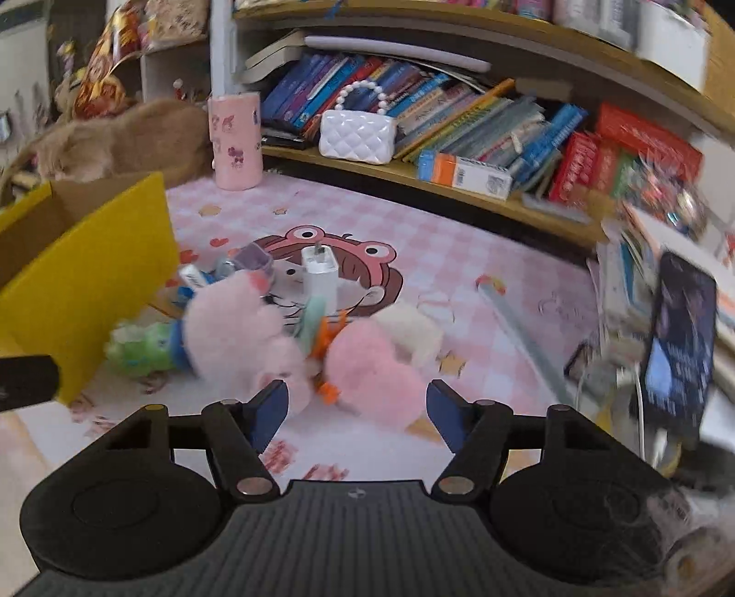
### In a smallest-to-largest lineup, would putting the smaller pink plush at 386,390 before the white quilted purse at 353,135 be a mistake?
no

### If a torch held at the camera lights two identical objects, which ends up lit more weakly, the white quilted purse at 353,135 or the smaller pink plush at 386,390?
the white quilted purse

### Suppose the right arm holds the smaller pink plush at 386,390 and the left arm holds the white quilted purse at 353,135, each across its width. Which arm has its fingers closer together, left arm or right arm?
right arm

